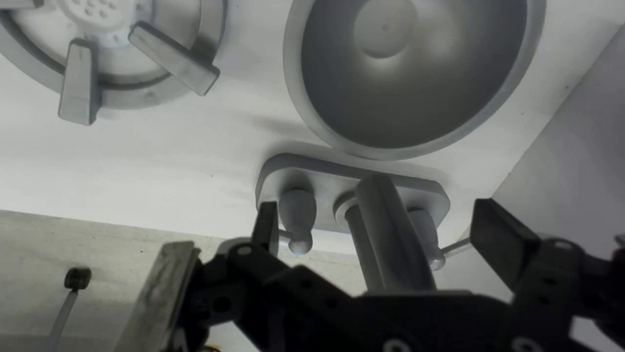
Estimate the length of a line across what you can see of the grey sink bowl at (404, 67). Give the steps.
Physical size ~ 15.5 cm
Edges: (286, 79), (520, 79)
Apparent size = 520 - 286 = 234 px
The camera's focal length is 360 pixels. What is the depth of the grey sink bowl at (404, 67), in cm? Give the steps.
Depth = focal length * physical size / apparent size = 360 * 15.5 / 234 = 23.8 cm
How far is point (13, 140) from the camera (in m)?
0.244
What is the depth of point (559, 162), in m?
0.257
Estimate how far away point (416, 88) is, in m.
0.252
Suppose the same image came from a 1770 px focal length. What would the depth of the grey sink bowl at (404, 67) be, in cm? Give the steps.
Depth = focal length * physical size / apparent size = 1770 * 15.5 / 234 = 117.2 cm
